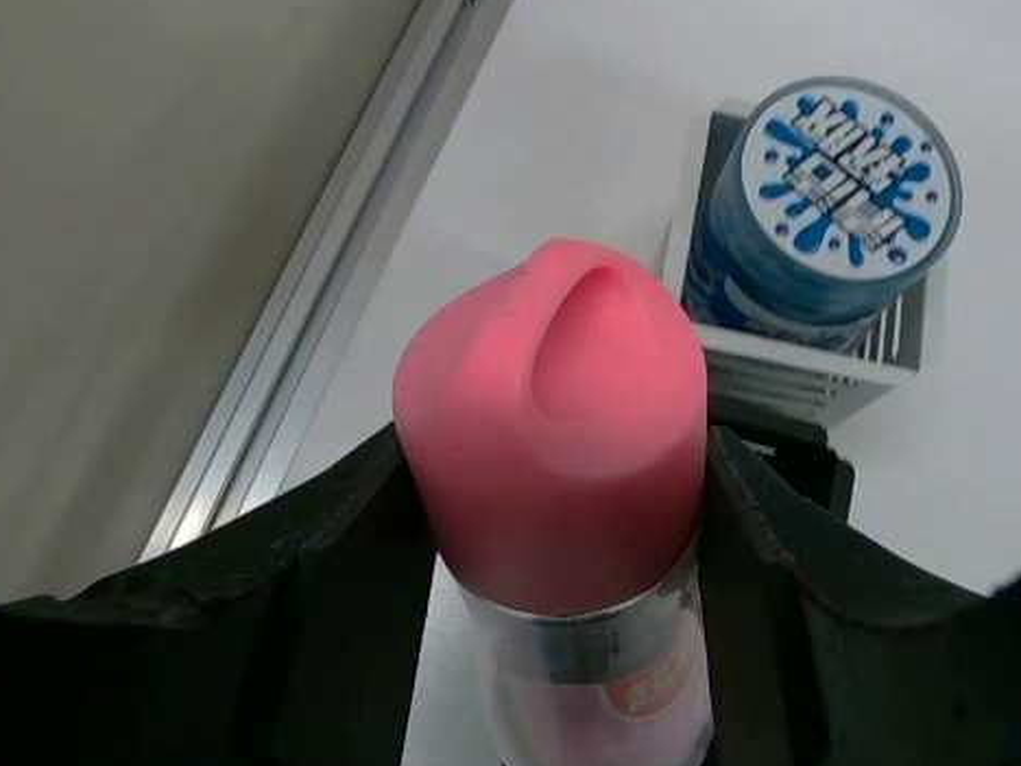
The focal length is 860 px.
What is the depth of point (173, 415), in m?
0.333
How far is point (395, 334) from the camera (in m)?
0.348
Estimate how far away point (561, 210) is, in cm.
37.4
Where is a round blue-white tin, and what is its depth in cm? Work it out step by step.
Location: (832, 212)
Opposite edges: (771, 335), (892, 93)
Span in the image = sqrt((892 - 771)^2 + (335 - 93)^2) = 271 px
Actual span ≈ 7.5 cm
Depth = focal length * actual span / span in the image = 860 * 7.5 / 271 = 23.8 cm
